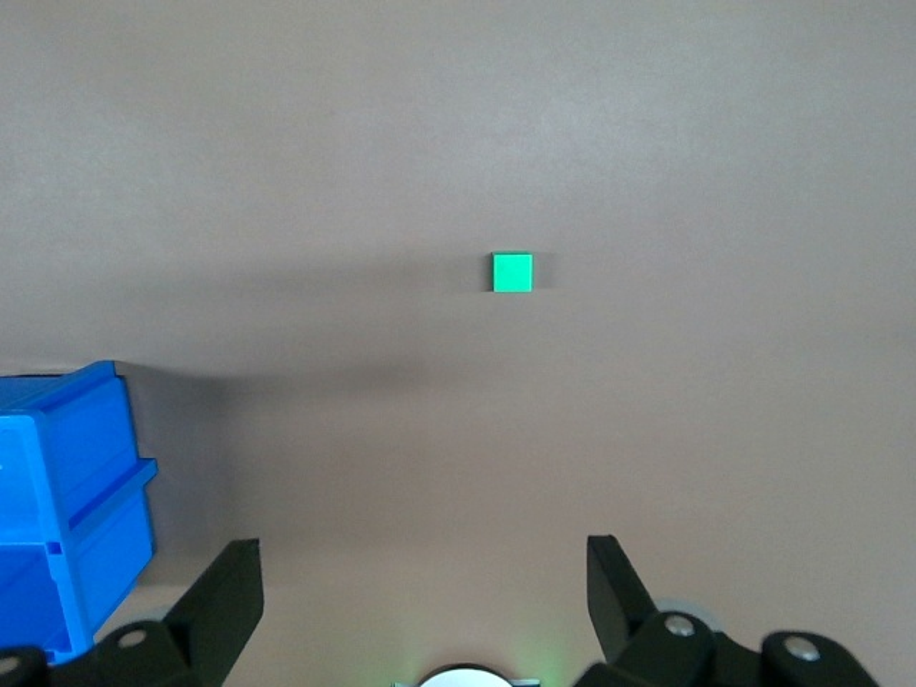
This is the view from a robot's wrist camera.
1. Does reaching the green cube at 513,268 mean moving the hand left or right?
right
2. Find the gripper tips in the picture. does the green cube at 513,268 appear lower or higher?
higher
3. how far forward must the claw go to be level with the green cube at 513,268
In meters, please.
0.366
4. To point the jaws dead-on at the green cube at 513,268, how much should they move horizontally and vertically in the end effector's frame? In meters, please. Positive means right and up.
(0.062, 0.090)
